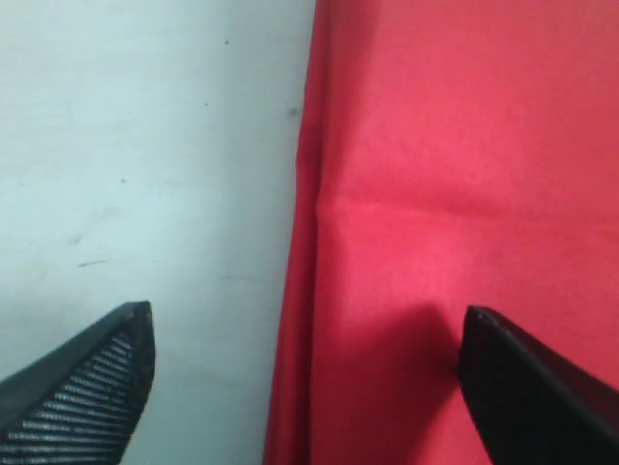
Q1. depth of the spot at pixel [517, 414]
A1. About 9.2 cm.

Q2. Estimate how far from the lens the spot at pixel [558, 432] is.
A2. About 7.8 cm.

Q3. The spot at pixel [558, 432] and the spot at pixel [68, 79]: distance?
A3. About 16.3 cm.

Q4. Give the depth of the spot at pixel [587, 407] relative to the camera.
A4. About 7.5 cm.

Q5. Where along the depth axis is the spot at pixel [39, 432], counting from the camera?
A5. About 7.1 cm.

Q6. hey which is further back, the spot at pixel [209, 395] or the spot at pixel [506, 429]
A6. The spot at pixel [209, 395].

Q7. For this image, determine the depth of the spot at pixel [68, 79].
A7. About 15.7 cm.

